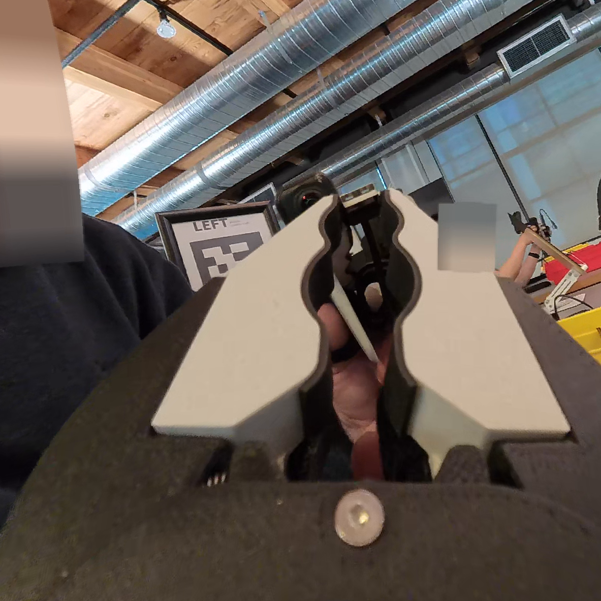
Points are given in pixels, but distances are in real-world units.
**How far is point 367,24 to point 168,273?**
303.9cm

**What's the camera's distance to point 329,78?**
333.9cm

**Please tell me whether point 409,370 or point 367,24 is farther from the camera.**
Point 367,24

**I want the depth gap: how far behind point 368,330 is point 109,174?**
344.0cm

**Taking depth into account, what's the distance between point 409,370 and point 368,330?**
13.4cm

